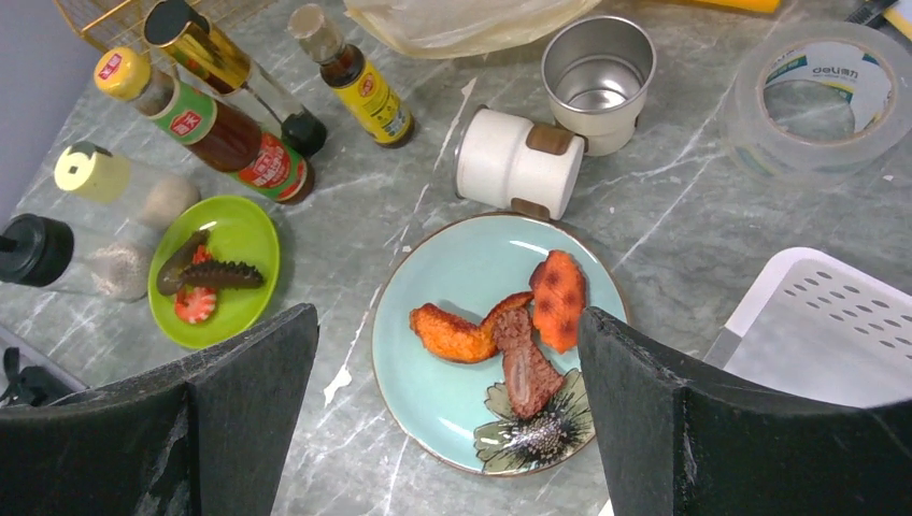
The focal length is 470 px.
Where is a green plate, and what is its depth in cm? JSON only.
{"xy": [236, 220], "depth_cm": 46.6}
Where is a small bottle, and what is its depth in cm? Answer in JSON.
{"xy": [350, 74], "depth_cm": 34.8}
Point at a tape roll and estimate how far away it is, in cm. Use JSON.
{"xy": [837, 54], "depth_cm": 32.9}
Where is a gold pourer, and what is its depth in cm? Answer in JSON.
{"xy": [179, 31], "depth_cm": 31.1}
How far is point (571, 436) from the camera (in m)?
0.33
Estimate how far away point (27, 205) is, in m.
0.57
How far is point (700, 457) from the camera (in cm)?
7.1
